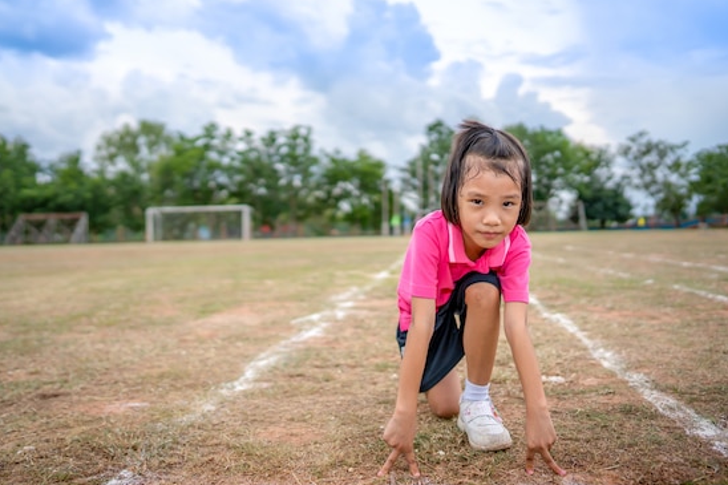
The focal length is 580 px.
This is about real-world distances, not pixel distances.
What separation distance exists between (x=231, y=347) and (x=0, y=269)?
1162 centimetres

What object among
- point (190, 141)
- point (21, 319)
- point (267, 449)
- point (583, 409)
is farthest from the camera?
point (190, 141)

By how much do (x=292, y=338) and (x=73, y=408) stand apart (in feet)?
5.89

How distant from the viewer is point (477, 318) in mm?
2262

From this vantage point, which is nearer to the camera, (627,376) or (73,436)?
(73,436)

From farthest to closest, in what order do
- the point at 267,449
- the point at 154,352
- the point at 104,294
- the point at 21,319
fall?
the point at 104,294, the point at 21,319, the point at 154,352, the point at 267,449

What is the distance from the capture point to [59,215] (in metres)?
43.9

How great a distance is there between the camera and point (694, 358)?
3185 mm

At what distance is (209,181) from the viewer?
51.2m

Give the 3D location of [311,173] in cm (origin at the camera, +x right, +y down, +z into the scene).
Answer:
(-492, -646, 5372)

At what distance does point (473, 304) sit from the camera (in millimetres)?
2243

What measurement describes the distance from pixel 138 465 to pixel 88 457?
0.23 metres

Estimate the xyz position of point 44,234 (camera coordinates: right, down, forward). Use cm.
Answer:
(-2408, -60, 4262)

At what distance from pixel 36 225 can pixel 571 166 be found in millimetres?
46931

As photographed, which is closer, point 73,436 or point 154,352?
point 73,436

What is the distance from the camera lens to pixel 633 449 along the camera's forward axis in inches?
77.7

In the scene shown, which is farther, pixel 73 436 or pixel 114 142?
pixel 114 142

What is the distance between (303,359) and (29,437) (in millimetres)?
1588

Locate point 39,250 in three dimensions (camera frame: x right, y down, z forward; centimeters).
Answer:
(-1547, 38, 2693)

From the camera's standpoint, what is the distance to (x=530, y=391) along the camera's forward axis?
1885 mm

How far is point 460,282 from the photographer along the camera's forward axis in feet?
7.72

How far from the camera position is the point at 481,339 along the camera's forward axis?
2.31m

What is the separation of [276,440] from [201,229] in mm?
41733
